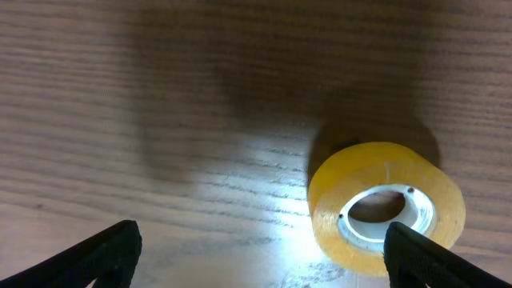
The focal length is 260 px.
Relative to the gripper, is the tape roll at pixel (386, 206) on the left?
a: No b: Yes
a

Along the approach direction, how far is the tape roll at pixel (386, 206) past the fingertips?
0.9 inches

